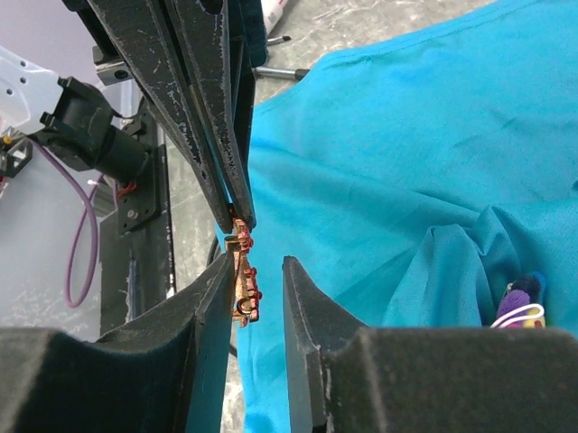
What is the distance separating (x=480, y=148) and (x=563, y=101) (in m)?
0.062

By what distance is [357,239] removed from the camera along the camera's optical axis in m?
0.315

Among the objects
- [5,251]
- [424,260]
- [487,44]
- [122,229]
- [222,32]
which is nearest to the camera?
[222,32]

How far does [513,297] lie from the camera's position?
0.625 feet

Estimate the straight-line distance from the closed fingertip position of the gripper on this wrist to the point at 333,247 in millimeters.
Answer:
181

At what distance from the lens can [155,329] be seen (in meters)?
0.077

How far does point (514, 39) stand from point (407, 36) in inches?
3.52

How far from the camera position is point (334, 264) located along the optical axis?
12.47 inches

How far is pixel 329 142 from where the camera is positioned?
365 millimetres

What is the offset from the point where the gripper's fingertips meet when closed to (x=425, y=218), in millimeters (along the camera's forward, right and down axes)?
(133, 109, -16)

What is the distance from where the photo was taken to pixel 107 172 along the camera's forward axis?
19.57 inches

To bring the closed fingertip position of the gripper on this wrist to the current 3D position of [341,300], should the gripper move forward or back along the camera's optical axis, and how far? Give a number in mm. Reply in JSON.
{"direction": "forward", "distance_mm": 154}

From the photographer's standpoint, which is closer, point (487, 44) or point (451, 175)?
point (451, 175)

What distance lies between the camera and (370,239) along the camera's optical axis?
12.19 inches

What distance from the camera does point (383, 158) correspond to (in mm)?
333

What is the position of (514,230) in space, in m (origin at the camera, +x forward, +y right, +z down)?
(0.218, 0.123, 0.008)

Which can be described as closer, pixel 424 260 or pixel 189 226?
pixel 424 260

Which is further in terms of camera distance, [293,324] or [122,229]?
[122,229]

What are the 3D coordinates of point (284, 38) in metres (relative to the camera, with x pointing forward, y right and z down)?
(0.482, -0.007, -0.221)

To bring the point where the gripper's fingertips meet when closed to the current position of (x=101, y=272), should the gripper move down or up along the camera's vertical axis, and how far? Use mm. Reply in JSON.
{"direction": "down", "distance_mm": 55}

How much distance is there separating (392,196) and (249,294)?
0.186 m

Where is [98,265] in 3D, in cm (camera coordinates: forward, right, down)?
(50.8, -25.2, 6.5)

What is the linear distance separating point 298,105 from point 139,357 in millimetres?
376

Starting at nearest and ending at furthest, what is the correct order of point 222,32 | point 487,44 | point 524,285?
point 222,32
point 524,285
point 487,44

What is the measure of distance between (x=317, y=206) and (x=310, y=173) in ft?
0.095

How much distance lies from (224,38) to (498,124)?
9.86 inches

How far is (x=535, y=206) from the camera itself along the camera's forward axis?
22.2cm
